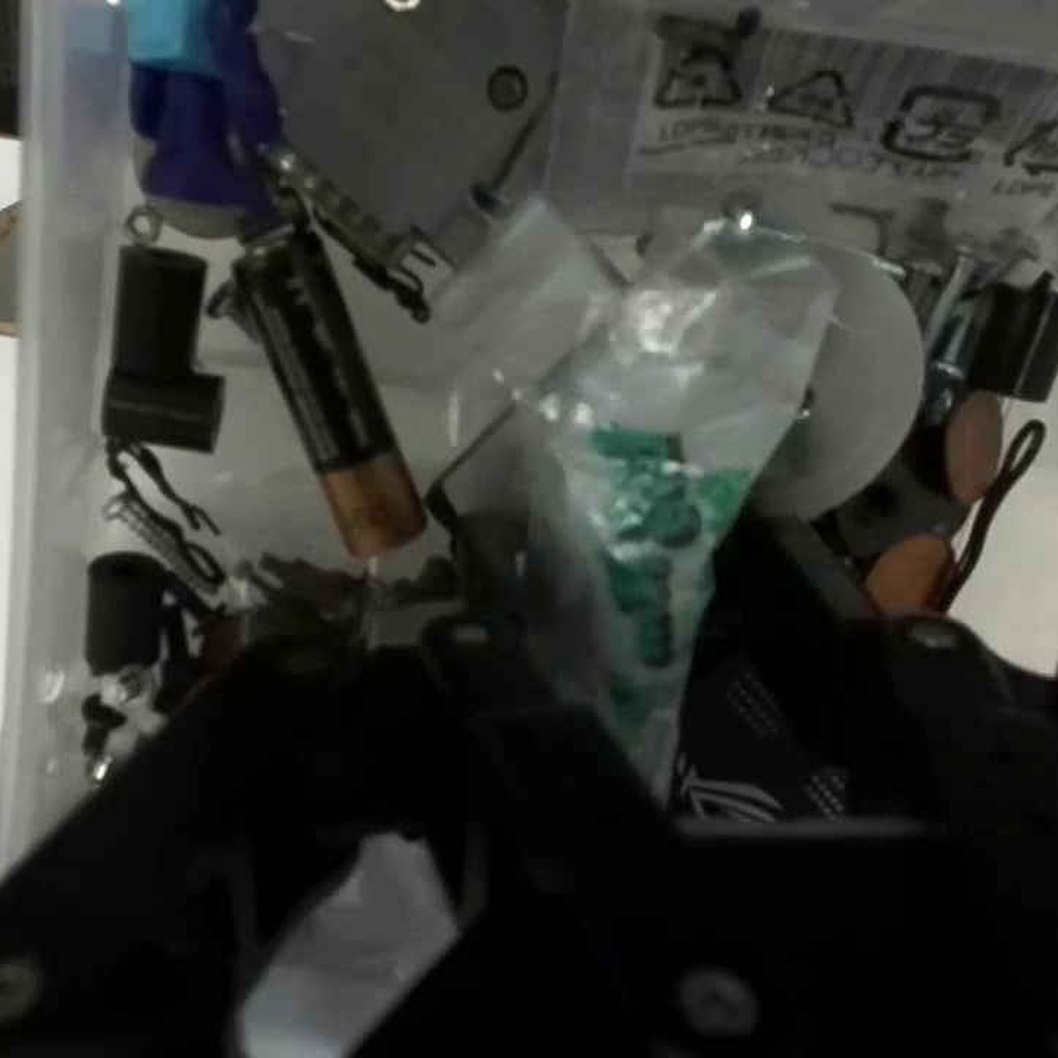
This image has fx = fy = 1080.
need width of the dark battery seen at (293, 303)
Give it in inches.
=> I'd say 0.5 inches.
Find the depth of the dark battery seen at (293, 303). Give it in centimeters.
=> Its depth is about 15.3 centimeters.
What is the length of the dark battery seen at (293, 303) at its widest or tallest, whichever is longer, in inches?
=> It measures roughly 2.0 inches.
